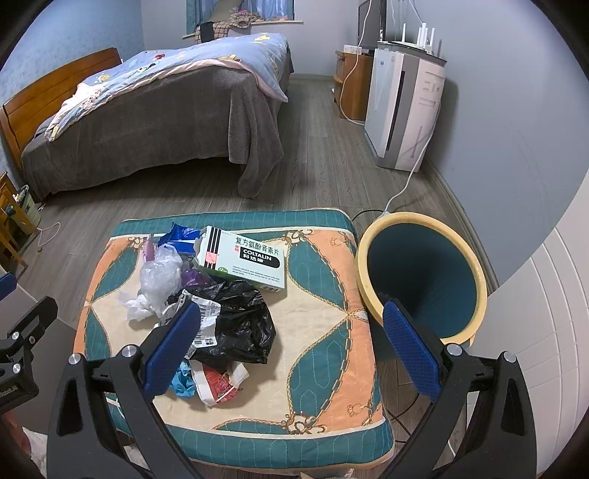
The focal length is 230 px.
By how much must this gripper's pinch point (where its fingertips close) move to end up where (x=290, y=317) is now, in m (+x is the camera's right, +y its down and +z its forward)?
(-0.003, 0.070, 0.179)

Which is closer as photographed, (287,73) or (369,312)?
(369,312)

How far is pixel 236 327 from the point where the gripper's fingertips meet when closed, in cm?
15.4

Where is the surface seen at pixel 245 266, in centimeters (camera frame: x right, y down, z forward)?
(-6.4, 3.5, 30.7)

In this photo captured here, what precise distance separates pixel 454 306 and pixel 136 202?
3.877ft

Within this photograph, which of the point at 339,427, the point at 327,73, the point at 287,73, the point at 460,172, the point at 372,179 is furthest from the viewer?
the point at 327,73

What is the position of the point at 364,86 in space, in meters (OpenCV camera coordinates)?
(0.484, -1.032, 1.194)

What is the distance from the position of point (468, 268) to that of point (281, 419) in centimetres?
40.9

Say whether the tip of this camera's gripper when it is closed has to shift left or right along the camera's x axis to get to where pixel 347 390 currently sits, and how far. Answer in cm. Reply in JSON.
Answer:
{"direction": "right", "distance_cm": 7.0}

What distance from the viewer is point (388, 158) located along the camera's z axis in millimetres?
958

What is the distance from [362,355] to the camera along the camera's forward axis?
0.868 feet

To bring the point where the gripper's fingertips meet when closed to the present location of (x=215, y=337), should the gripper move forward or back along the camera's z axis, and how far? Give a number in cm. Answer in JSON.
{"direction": "forward", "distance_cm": 10.5}

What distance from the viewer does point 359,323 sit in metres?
0.295

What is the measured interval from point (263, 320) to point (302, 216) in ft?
0.706

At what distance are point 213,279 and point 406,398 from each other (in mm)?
513

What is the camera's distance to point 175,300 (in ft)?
0.843

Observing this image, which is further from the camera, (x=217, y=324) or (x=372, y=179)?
(x=372, y=179)

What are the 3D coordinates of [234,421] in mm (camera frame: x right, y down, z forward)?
(-72, 226, 211)

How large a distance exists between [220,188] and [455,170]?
999 mm

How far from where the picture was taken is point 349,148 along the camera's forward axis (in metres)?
1.111

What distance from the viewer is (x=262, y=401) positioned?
0.758ft

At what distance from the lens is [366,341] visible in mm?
279

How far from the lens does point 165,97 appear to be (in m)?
0.596

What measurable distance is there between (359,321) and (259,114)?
2.369ft

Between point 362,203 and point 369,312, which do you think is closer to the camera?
point 369,312

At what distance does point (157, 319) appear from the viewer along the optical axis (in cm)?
29.9

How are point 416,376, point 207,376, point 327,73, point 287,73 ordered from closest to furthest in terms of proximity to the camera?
point 416,376, point 207,376, point 287,73, point 327,73
